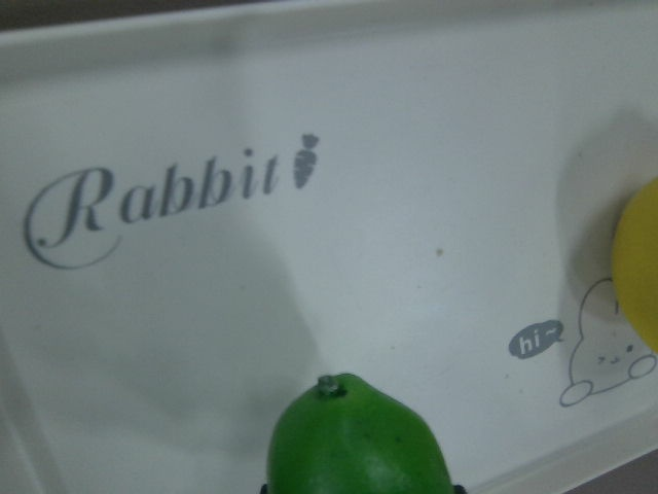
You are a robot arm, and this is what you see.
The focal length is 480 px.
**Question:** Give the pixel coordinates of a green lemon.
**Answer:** column 360, row 437

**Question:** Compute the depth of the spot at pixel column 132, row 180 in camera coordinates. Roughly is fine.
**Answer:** I'd estimate 14 cm.

